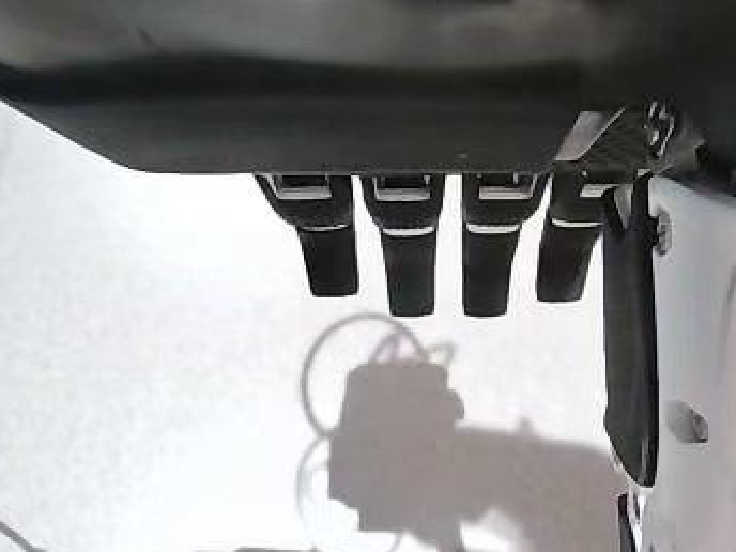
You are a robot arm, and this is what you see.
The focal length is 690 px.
- the surface at <67, 426> to the surface at <238, 463> straight line (millimetres): 118
- the surface at <384, 529> observed depth (millimetres): 477
- the surface at <11, 497>–the surface at <384, 529> distance (millimetres): 250
- the surface at <531, 516> → the surface at <50, 396> length (millimetres): 348
- the surface at <67, 426> depth (from camera) (millimetres): 499
